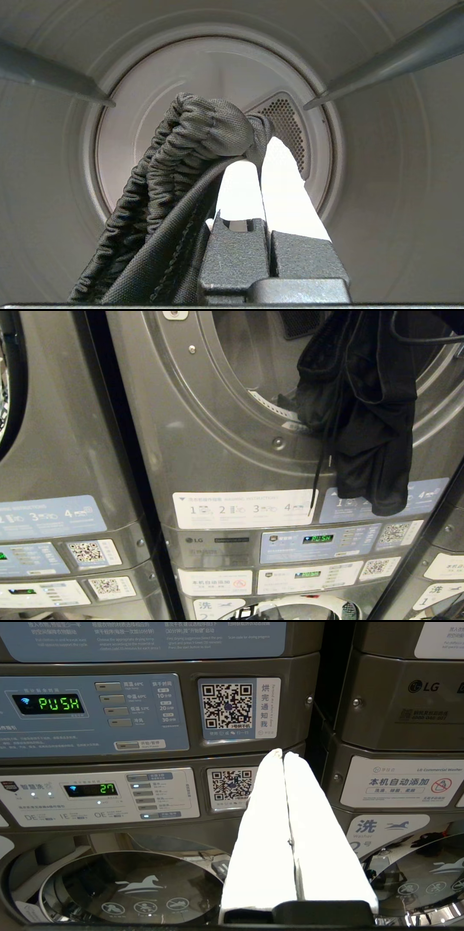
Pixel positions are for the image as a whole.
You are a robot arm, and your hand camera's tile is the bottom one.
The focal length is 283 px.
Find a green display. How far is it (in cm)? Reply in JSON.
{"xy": [60, 704], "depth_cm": 32.6}
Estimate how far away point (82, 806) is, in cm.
43.3
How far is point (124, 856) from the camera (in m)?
0.570
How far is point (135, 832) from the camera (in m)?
0.479
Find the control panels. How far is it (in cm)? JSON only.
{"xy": [85, 713], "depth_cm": 33.4}
